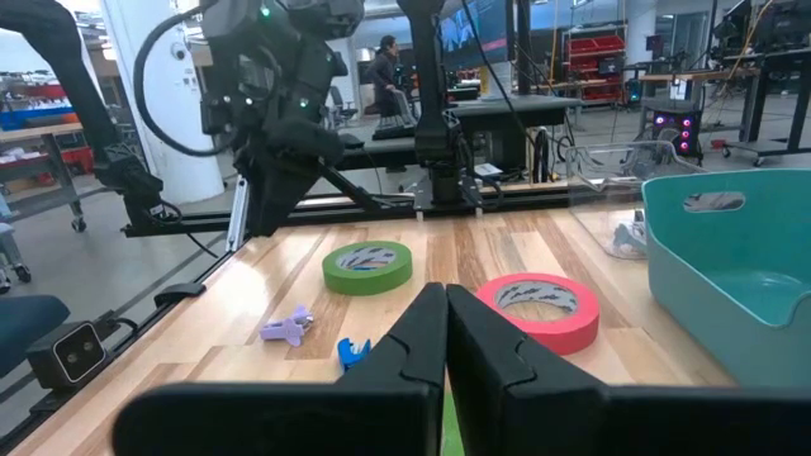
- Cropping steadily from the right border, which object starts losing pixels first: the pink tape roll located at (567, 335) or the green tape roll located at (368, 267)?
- The pink tape roll
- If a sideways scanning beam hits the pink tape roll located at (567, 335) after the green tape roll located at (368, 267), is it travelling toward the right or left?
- Right
